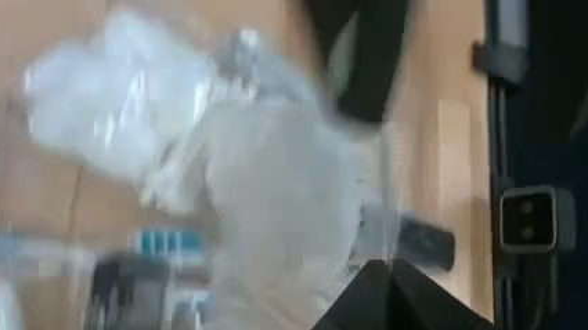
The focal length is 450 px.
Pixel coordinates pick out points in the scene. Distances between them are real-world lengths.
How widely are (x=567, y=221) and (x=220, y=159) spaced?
235 millimetres

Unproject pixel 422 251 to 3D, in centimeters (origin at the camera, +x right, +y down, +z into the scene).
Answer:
(8.6, 5.8, 28.7)

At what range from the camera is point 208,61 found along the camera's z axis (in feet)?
0.805

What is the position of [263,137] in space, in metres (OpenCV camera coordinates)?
(-0.015, -0.014, 0.244)

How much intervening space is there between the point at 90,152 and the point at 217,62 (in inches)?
3.22

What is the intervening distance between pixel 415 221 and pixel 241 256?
0.124 metres

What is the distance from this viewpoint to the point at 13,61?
217mm

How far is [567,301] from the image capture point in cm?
56.1

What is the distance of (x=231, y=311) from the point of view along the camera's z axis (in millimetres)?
225

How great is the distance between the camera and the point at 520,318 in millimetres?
308

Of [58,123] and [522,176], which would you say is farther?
[522,176]

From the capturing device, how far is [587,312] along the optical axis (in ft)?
1.879

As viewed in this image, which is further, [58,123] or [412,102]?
[412,102]

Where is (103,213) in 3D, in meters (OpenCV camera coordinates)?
(-0.086, 0.023, 0.215)

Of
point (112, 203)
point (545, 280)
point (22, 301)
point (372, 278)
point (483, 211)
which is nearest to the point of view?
point (372, 278)

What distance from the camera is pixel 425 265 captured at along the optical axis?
28.8cm

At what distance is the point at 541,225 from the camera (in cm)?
28.9

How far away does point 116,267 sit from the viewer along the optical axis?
0.686 ft

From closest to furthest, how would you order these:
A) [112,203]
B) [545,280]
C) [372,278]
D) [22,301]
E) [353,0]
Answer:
1. [353,0]
2. [372,278]
3. [22,301]
4. [112,203]
5. [545,280]

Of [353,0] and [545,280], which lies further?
[545,280]

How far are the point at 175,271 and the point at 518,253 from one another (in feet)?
0.771

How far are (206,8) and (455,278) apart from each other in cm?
23.4
